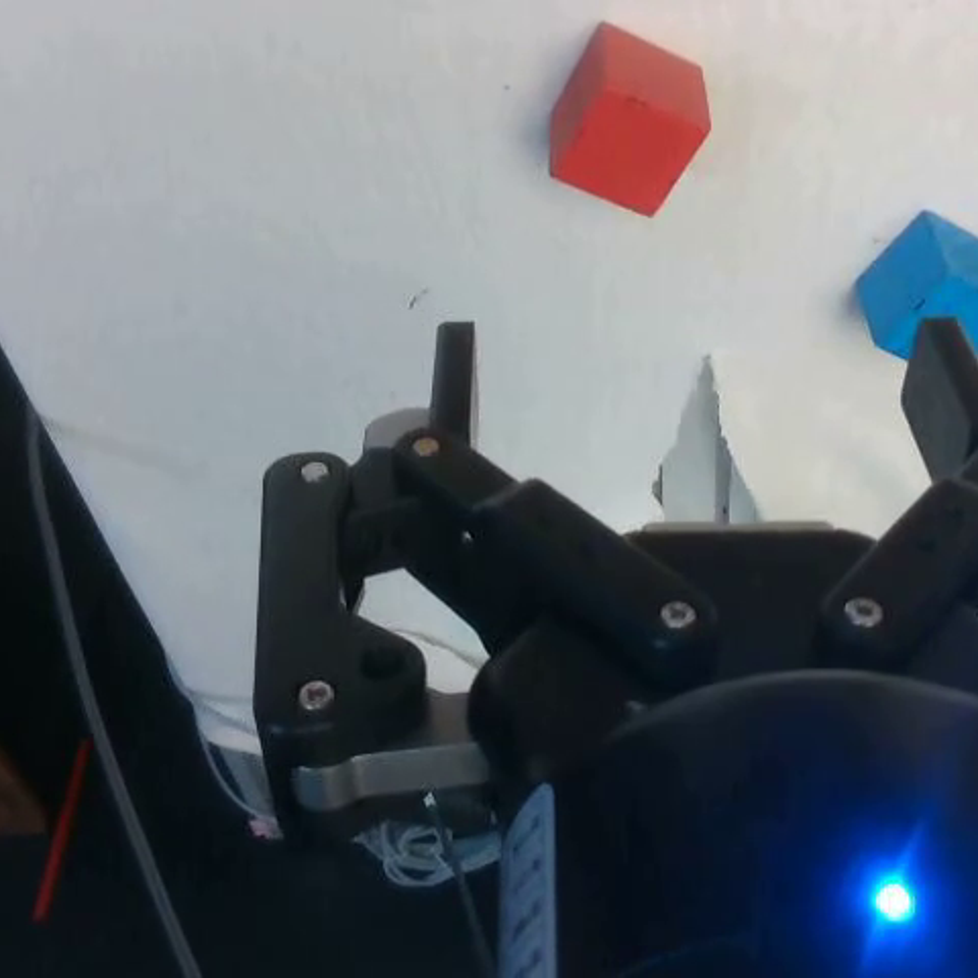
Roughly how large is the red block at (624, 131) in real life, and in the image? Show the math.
True span ~ 6.6 cm
Opposite edges: (595, 196), (663, 50)
Span in the image = sqrt((663 - 595)**2 + (196 - 50)**2) = 161 px
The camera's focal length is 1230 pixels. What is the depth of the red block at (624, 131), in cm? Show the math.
Distance = focal length * true span / span in the image = 1230 * 6.6 / 161 = 50.4 cm
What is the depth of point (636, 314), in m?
0.64
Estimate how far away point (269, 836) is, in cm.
111.8
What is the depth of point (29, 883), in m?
1.11
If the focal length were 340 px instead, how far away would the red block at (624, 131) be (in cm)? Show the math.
Distance = focal length * true span / span in the image = 340 * 6.6 / 161 = 13.9 cm
